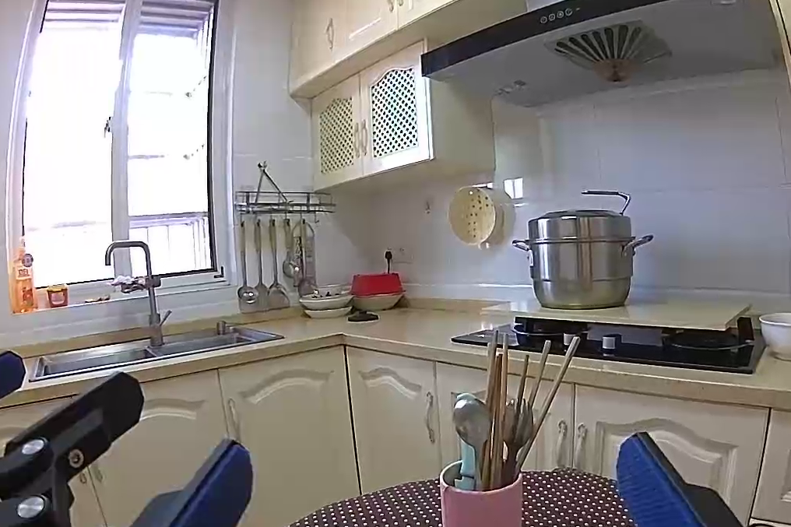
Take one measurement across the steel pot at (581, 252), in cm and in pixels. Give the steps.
True size ≈ 27.5 cm
Edges: (533, 285), (631, 232)
Size in the image = √((631 - 533)² + (285 - 232)²) = 111 px
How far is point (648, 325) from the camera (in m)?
0.932
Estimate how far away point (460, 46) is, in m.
1.061
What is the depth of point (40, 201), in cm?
123.7
